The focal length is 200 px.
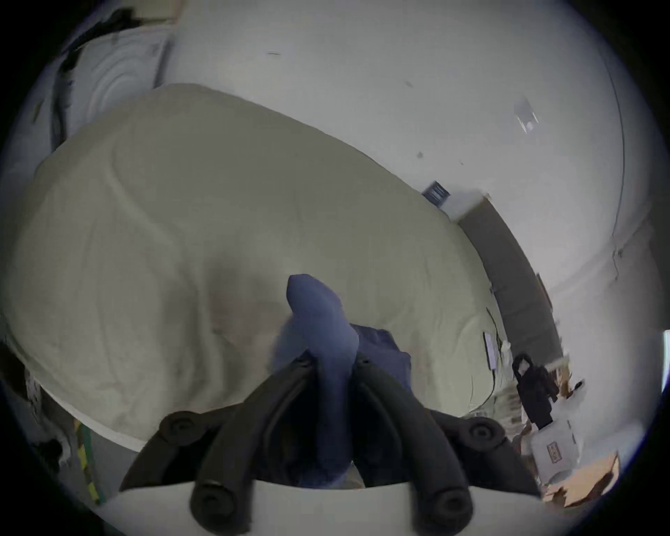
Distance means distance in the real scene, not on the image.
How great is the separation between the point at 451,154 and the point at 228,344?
1.359m

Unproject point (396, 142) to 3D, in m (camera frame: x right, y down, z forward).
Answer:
(0.341, -0.701, 0.923)

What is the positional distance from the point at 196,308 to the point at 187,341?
0.045 m

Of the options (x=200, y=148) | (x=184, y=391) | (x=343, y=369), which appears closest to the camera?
(x=343, y=369)

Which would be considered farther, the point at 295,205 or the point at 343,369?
the point at 295,205

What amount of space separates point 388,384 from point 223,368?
21.4cm

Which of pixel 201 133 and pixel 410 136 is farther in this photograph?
pixel 410 136

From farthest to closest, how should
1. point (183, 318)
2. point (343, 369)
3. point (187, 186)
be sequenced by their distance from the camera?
1. point (187, 186)
2. point (183, 318)
3. point (343, 369)

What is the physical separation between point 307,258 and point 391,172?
39.02 inches

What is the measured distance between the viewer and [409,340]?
15.33 inches

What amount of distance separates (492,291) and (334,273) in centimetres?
97.1

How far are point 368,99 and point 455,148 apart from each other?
1.920 ft

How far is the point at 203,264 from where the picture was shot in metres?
0.249

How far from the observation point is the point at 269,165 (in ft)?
1.470

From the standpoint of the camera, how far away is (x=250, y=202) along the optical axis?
35.3 cm

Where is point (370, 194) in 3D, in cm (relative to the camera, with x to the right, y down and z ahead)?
(12.2, -25.9, 65.5)

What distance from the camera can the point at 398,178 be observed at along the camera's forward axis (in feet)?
3.339

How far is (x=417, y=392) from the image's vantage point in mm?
331

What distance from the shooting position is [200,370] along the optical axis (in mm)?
181

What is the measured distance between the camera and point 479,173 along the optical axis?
1000mm

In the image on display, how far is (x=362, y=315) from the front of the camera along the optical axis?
0.357 metres

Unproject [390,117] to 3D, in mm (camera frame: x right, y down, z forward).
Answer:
(286, -787, 809)

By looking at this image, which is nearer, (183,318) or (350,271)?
(183,318)
